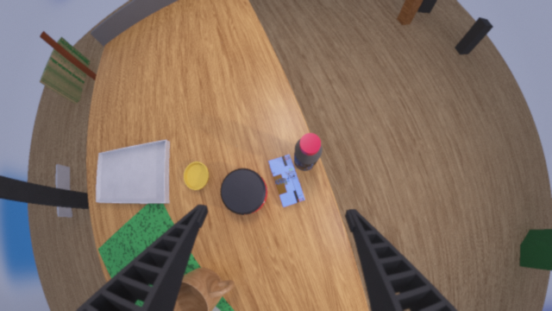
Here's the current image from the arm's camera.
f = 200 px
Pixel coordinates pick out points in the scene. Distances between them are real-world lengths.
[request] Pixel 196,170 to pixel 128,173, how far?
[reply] 8.1 inches
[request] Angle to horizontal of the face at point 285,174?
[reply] 0°
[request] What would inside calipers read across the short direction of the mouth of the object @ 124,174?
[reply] 5.4 inches
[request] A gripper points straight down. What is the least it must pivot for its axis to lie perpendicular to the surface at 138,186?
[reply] 0°
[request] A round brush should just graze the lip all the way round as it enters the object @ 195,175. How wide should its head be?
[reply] 2.1 inches
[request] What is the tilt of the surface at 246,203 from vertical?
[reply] 90°
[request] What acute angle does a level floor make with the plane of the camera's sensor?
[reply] 14°
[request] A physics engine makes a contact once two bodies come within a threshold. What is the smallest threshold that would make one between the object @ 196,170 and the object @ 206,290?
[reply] 6.4 inches
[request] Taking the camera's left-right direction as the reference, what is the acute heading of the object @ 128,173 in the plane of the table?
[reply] 5°
